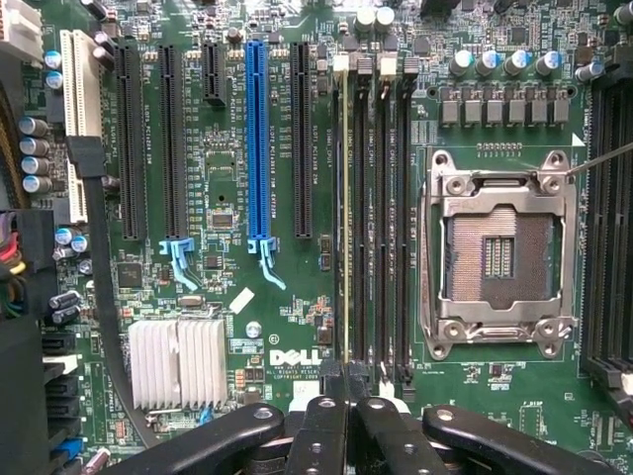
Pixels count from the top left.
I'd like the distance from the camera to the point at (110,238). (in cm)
Maybe 19.3 cm.
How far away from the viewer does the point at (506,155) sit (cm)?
Somewhere near 18.9 cm.
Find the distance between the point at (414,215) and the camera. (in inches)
Somewhere near 7.5 in.
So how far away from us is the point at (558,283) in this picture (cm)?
About 19.2 cm.
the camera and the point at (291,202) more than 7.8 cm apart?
yes
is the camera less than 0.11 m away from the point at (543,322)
no
